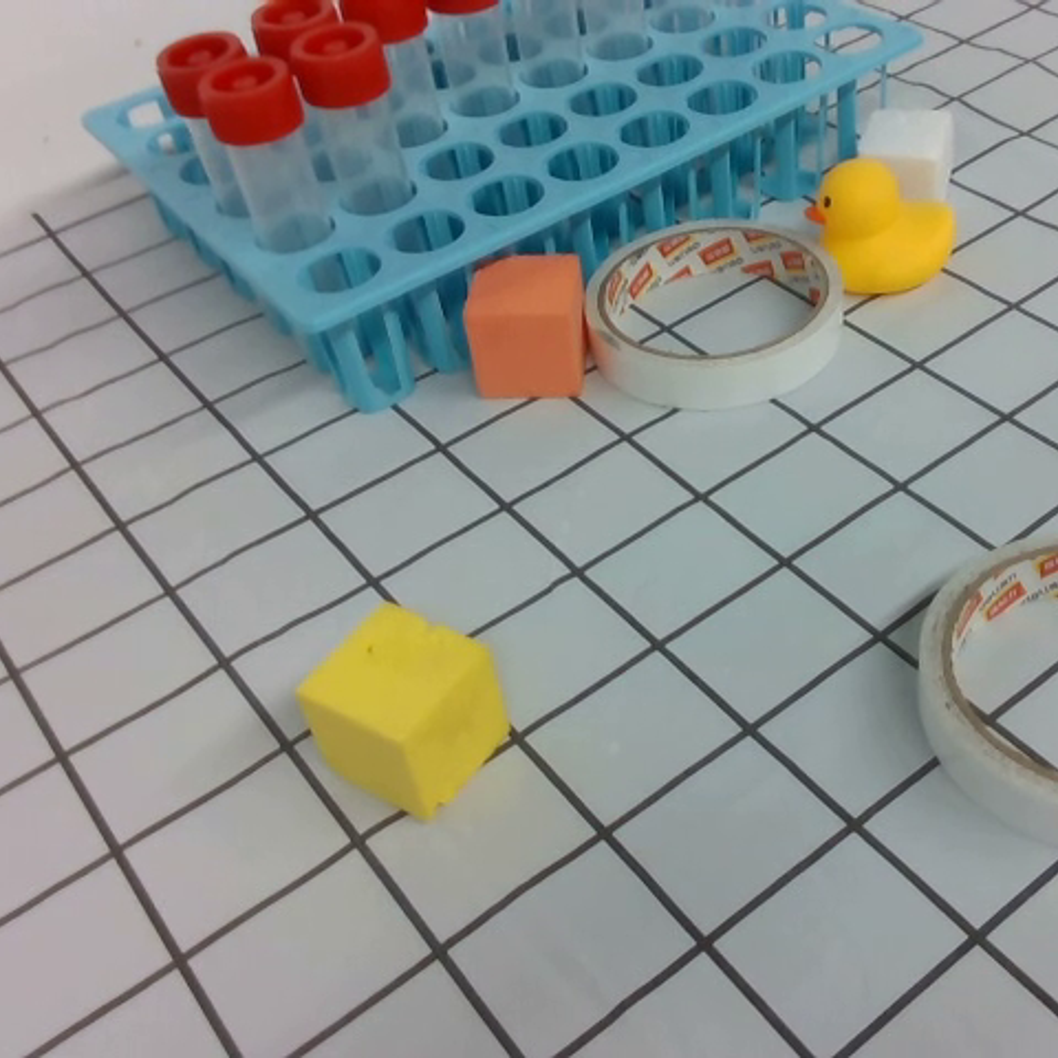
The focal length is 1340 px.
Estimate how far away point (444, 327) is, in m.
0.465
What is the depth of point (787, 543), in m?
0.402
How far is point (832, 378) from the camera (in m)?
0.459
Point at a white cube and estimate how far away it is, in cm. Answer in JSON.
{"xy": [909, 142], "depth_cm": 51.2}
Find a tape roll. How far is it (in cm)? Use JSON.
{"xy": [724, 380], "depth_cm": 44.5}
